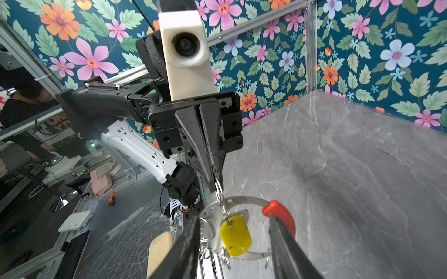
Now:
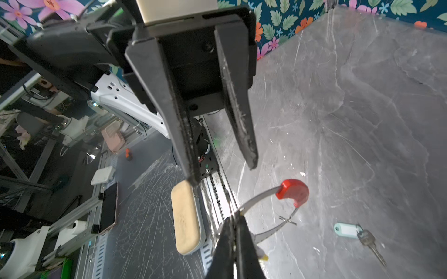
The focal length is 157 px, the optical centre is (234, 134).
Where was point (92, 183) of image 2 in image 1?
[60, 229]
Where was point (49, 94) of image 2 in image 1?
[54, 130]
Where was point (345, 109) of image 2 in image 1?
[328, 170]
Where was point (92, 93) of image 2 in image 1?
[103, 134]
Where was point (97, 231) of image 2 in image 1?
out of view
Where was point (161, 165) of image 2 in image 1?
[145, 214]
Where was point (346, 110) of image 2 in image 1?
[329, 171]
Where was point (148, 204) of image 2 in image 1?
[119, 260]
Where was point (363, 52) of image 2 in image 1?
[339, 125]
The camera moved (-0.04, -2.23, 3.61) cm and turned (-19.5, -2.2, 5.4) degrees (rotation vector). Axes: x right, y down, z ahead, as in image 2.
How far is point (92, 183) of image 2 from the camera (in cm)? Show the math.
Match in image 1: (60, 229)
Lens distortion: small, but non-square pixels can throw off triangulation
Estimated depth ≈ 67.7 cm
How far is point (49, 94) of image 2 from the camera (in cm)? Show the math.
Match in image 1: (54, 130)
Lens distortion: small
Corrected for the turn = (54, 130) rotated by (19.5, 2.2, -5.4) degrees = (57, 93)
Parallax in x = 57 - 49 = 8 px, too small to triangulate
Estimated depth ≈ 61.1 cm
